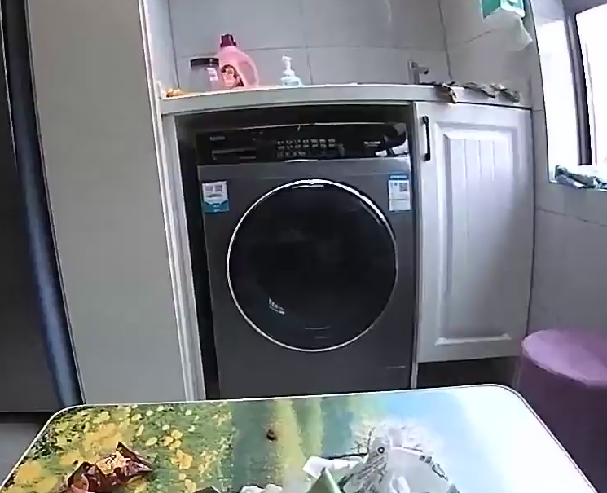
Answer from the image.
If you measured straight from the surface at (86,147) to the surface at (79,176) with a ruler, what would you get?
Looks like 0.08 m.
depth from camera for the surface at (432,127)
Maybe 1.40 m.
How much distance separates the camera from the surface at (212,294)?
I'd estimate 1.37 m.
Depth to the surface at (58,286), please.
1.27 m or so.
Say the depth of the surface at (79,176).
Depth: 1.21 m.
